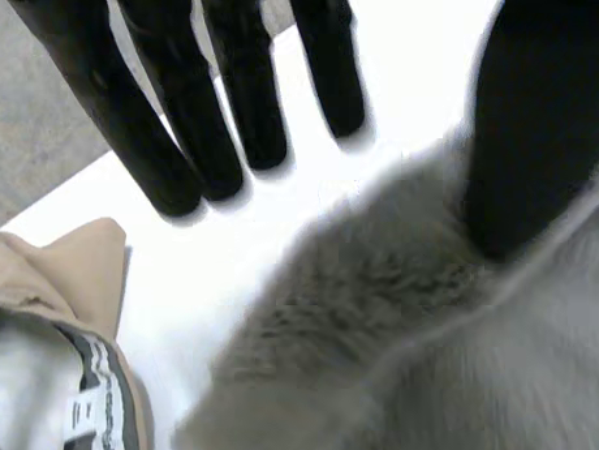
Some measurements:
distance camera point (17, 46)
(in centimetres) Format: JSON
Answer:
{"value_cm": 46}
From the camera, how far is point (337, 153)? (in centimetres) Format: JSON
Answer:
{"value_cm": 31}
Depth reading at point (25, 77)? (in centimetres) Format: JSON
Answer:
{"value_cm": 47}
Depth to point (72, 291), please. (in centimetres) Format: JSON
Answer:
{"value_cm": 28}
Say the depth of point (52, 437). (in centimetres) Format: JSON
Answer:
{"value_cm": 22}
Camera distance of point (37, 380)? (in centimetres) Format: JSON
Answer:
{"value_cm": 24}
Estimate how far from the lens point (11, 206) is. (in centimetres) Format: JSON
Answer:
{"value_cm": 51}
